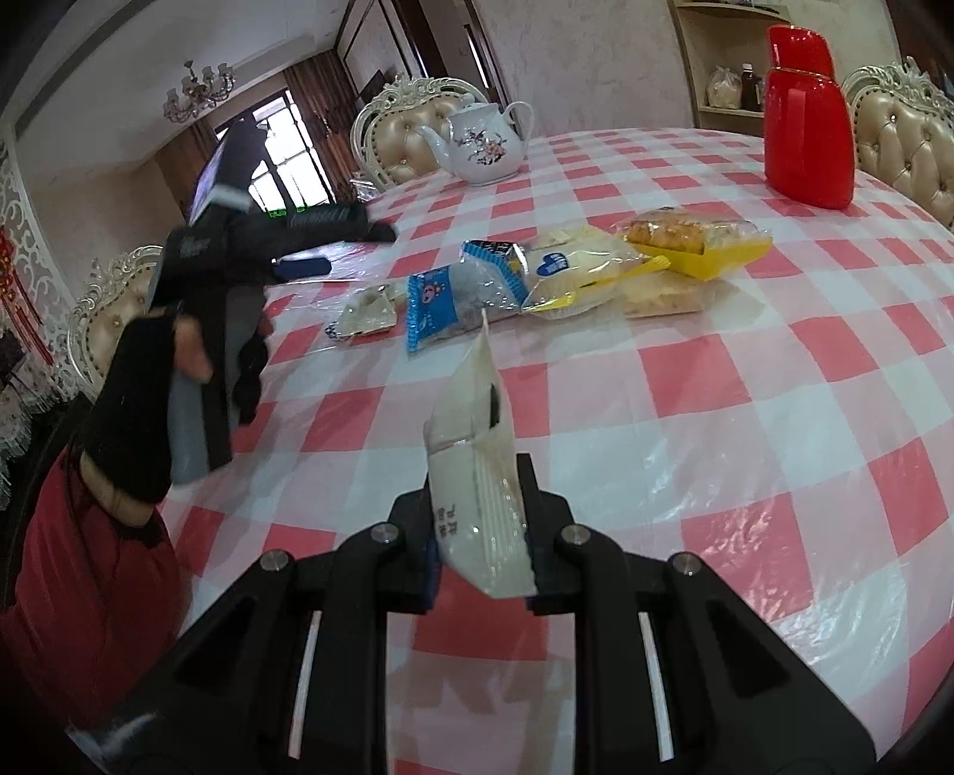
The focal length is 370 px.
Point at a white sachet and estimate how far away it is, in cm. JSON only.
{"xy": [477, 477], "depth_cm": 9.1}
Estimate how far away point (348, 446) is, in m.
0.217
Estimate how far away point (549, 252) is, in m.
0.218
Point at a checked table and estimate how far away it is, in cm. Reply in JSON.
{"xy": [746, 418], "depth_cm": 14.8}
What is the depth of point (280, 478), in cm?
21.3
